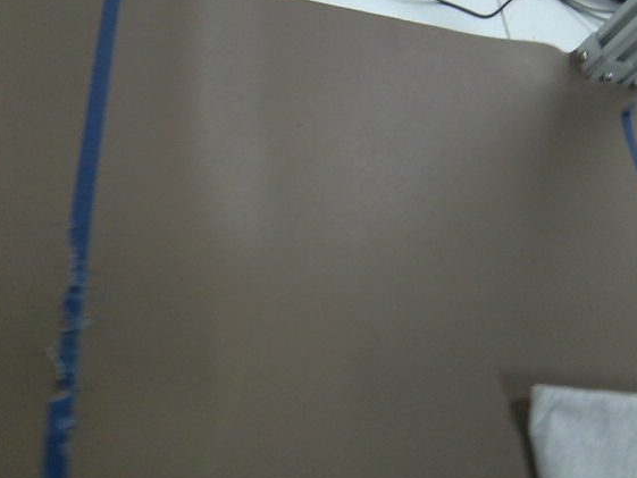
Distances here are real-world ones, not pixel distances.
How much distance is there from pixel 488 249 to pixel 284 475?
18.4cm

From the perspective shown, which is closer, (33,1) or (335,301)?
(335,301)

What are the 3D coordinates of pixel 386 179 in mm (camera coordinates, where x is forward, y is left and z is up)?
(335, -43, 38)

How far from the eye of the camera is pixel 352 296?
0.295 meters

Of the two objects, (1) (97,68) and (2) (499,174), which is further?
(2) (499,174)

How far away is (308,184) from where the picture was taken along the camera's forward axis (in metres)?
0.317

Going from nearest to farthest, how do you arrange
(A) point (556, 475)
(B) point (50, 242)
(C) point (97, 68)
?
(B) point (50, 242), (A) point (556, 475), (C) point (97, 68)

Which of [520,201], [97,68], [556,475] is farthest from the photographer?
[520,201]

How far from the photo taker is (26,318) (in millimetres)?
244

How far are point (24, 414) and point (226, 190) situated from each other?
0.147m

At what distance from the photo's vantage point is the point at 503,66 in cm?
41.3

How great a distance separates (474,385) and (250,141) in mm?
191

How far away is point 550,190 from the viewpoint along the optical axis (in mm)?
371

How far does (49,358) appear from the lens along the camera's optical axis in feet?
0.788

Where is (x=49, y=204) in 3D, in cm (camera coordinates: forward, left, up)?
(26.8, 13.7, 1.7)

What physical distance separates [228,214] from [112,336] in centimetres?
8.8

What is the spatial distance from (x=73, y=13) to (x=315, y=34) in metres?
0.156

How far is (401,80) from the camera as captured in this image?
0.376 metres

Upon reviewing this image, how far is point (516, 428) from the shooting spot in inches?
11.27

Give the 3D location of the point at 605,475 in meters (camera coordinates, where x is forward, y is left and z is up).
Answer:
(0.290, -0.158, -0.130)

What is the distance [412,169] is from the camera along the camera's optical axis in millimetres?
344

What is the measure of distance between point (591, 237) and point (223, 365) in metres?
0.264

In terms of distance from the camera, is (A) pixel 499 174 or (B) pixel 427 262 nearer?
(B) pixel 427 262
